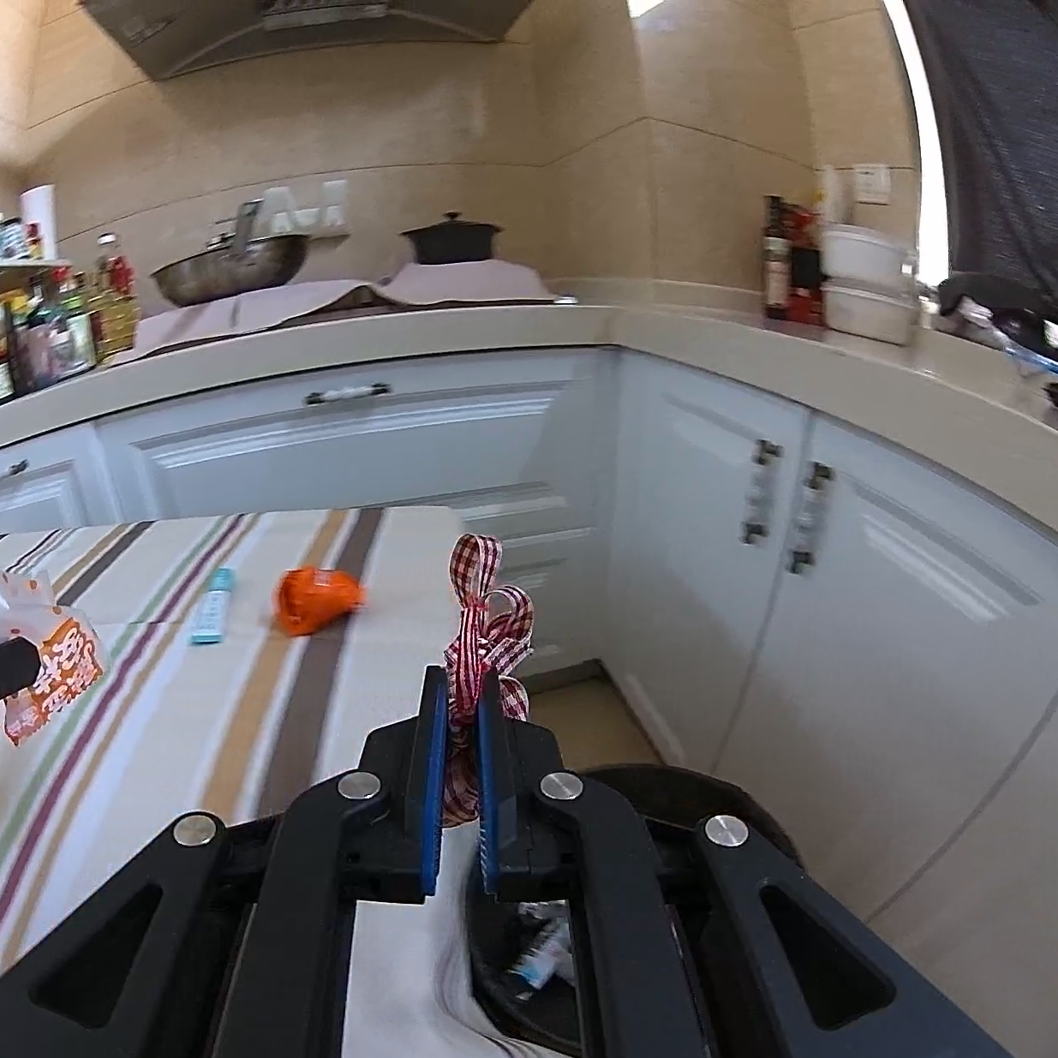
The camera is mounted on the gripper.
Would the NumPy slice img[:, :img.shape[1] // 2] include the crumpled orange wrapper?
yes
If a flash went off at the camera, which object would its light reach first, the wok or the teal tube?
the teal tube
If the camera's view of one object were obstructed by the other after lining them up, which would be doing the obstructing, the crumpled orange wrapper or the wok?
the crumpled orange wrapper
